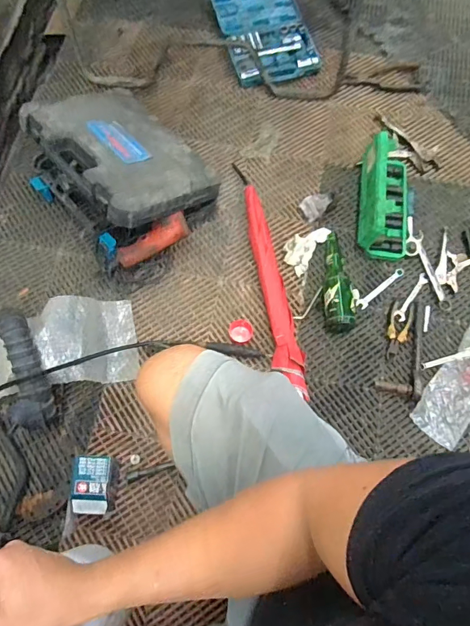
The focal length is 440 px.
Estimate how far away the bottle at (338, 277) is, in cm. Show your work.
Opposite edges: (331, 232), (342, 333)
Real size across the line of sight ≈ 23.7 cm
Size in the image = √((342 − 331)² + (333 − 232)²) = 102 px
Depth = focal length × real size ÷ size in the image = 440 × 23.7 ÷ 102 = 102.2 cm
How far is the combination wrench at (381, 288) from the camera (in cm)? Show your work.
Opposite edges: (357, 307), (402, 269)
Real size across the line of sight ≈ 14.2 cm
Size in the image = √((402 − 357)² + (307 − 269)²) = 59 px
Depth = focal length × real size ÷ size in the image = 440 × 14.2 ÷ 59 = 105.9 cm
